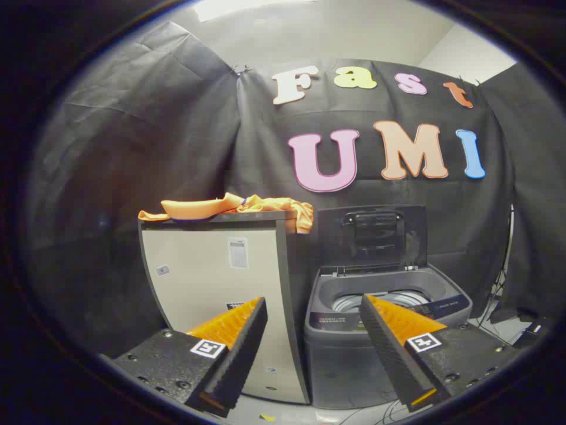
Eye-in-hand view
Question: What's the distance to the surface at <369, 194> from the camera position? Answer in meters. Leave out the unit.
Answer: 0.845

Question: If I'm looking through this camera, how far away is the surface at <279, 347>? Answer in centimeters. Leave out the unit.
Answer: 32.6

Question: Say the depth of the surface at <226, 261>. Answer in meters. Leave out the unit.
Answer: 0.346

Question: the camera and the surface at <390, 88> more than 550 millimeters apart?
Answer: yes

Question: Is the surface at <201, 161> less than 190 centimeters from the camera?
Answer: yes

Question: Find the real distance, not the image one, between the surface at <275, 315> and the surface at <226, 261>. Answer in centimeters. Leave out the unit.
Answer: 15.2

